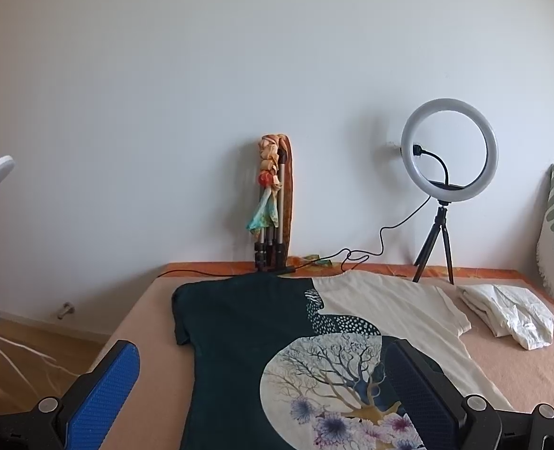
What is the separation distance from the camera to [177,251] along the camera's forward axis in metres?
0.77

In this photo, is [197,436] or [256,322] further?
[256,322]

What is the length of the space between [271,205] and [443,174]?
48.1 centimetres

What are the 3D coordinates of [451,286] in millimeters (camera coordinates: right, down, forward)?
(460, 147, 650)

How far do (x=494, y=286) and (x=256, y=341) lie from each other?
0.60 metres

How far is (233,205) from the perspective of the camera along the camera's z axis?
0.73m

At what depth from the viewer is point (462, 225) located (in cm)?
74.9

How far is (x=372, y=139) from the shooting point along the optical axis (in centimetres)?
68.2

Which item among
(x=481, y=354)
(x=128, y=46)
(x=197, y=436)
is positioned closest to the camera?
(x=197, y=436)

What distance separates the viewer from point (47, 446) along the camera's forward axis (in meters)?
0.04

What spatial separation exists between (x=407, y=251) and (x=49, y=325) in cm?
134.8

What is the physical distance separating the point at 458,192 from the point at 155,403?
2.439 feet

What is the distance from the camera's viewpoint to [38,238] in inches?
29.50

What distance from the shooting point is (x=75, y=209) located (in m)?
0.72

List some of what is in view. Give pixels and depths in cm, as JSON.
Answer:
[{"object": "bench", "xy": [136, 317], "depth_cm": 50.5}]

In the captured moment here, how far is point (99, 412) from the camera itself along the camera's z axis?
0.211ft

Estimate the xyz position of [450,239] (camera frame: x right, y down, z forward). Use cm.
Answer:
(52.1, 3.1, 76.3)

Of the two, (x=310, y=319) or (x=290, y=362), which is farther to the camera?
(x=310, y=319)
